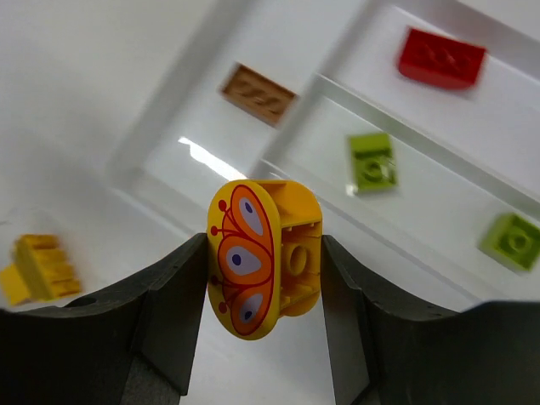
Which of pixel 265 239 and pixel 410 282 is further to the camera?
pixel 410 282

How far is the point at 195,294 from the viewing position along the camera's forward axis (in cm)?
12.4

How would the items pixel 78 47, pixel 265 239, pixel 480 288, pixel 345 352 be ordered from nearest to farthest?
pixel 345 352, pixel 265 239, pixel 480 288, pixel 78 47

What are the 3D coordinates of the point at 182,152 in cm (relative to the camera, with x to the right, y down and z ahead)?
(-7.8, -4.5, 30.1)

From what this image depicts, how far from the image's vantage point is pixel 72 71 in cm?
32.5

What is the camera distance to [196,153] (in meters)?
0.299

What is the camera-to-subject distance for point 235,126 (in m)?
0.297

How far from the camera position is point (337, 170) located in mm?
279

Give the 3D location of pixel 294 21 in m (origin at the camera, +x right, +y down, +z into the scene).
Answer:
(0.022, -0.164, 0.299)

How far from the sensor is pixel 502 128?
0.870ft

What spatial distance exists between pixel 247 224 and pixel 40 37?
0.349 m

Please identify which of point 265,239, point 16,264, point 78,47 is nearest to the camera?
point 265,239

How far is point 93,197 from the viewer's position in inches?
12.16

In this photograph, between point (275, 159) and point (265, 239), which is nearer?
point (265, 239)

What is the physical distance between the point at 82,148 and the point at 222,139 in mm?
136

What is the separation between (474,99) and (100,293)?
0.990 feet

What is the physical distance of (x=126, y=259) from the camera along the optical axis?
0.981 feet

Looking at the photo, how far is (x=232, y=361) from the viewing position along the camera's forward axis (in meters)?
0.278

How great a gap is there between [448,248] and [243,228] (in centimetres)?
20.4

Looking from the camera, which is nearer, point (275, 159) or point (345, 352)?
point (345, 352)

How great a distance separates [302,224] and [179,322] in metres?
0.056

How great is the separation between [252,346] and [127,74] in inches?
10.77

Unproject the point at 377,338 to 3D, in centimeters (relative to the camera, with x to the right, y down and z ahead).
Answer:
(2.1, 2.6, 6.3)
